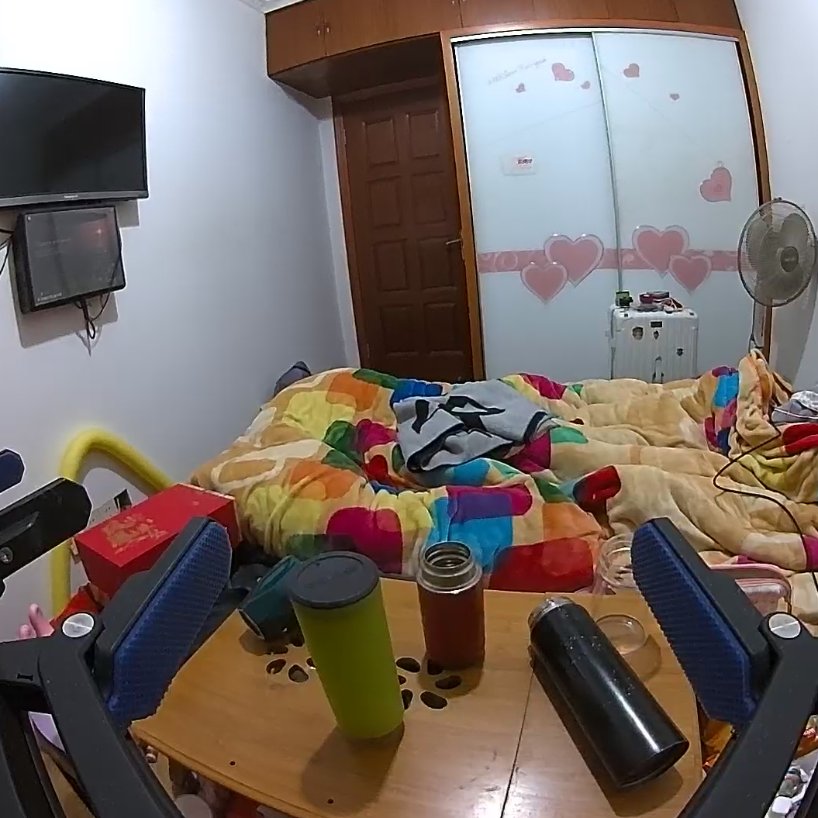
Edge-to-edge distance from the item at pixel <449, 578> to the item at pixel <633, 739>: 4.7 centimeters
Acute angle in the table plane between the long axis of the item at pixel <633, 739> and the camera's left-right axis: 76°
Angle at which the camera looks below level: 18°
